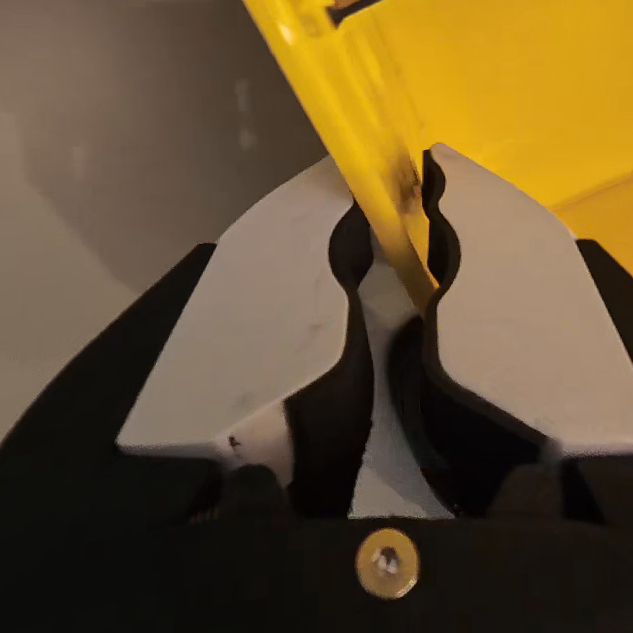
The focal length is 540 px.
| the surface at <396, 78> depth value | 16.2 centimetres. |
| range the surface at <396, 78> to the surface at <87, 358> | 12.7 centimetres. |
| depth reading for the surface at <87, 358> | 8.4 centimetres. |
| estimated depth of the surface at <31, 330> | 26.5 centimetres. |
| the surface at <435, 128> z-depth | 18.8 centimetres. |
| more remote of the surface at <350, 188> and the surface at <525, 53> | The surface at <525, 53>. |
